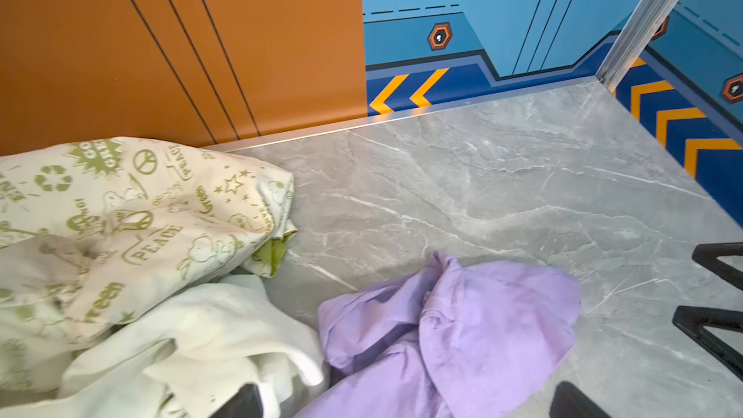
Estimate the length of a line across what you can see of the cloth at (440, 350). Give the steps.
Physical size ~ 36.6 cm
Endpoints: (293, 417), (580, 287)
Size in the image = sqrt((580 - 293)**2 + (417 - 287)**2) = 315 px
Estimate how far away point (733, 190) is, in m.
0.565
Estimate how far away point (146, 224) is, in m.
0.286
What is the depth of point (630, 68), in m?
0.688
